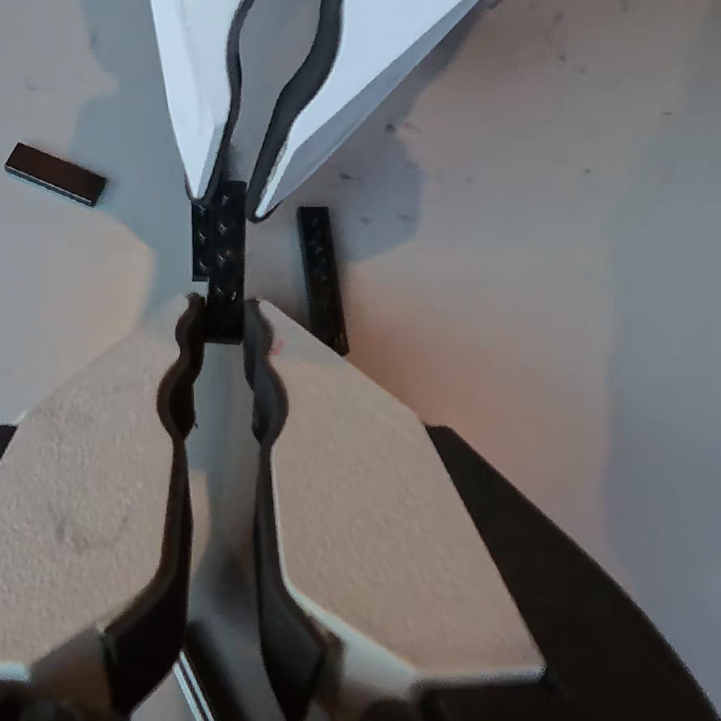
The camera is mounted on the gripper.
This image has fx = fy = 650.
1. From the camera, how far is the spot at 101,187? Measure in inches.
Approximately 6.1 inches
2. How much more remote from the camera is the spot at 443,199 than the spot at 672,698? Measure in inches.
Approximately 4.8 inches
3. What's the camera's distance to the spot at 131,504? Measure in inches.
Approximately 3.1 inches
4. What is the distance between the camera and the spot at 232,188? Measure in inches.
Approximately 5.8 inches
